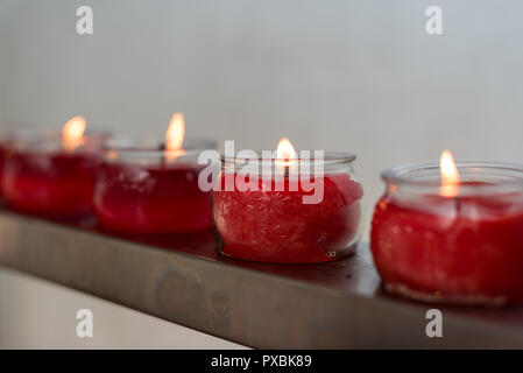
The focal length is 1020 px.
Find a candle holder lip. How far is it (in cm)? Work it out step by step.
Position in the image: (325, 160)
Edges: (220, 159), (355, 157)
Size in pixels = √((355 - 220)² + (159 - 157)²) = 135 px
Real size ≈ 6.0 cm
Depth = focal length × real size / size in pixels = 1020 × 6.0 / 135 = 45.3 cm
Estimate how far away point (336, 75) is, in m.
0.56
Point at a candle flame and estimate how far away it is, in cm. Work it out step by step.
Position in the image: (449, 175)
Edges: (446, 150), (451, 196)
Size in pixels = √((451 - 446)² + (196 - 150)²) = 46 px
Real size ≈ 1.8 cm
Depth = focal length × real size / size in pixels = 1020 × 1.8 / 46 = 39.9 cm
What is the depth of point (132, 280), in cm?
48.4
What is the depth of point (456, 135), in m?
0.52
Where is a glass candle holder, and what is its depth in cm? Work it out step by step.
Position in the image: (288, 211)
Edges: (213, 213), (360, 209)
Size in pixels = √((360 - 213)² + (213 - 209)²) = 147 px
Real size ≈ 6.3 cm
Depth = focal length × real size / size in pixels = 1020 × 6.3 / 147 = 43.7 cm
